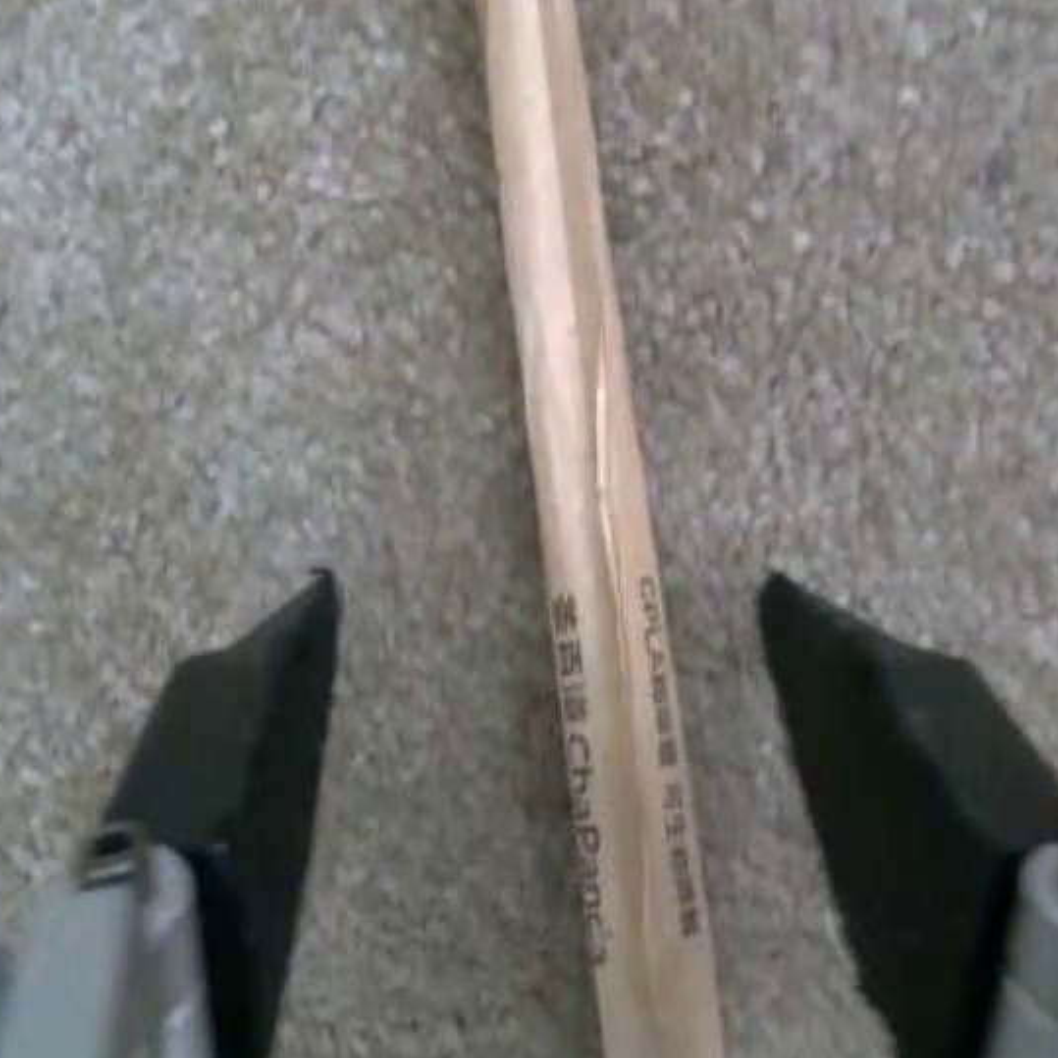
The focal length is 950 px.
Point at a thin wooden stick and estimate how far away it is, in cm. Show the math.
Position in the image: (599, 739)
Edge pixels: (550, 617), (661, 603)
Size in pixels = sqrt((661 - 550)**2 + (617 - 603)**2) = 112 px
True size ~ 1.8 cm
Distance from the camera = focal length * true size / size in pixels = 950 * 1.8 / 112 = 15.3 cm
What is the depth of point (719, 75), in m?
0.167
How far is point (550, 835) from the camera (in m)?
0.172
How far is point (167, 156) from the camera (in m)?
0.176
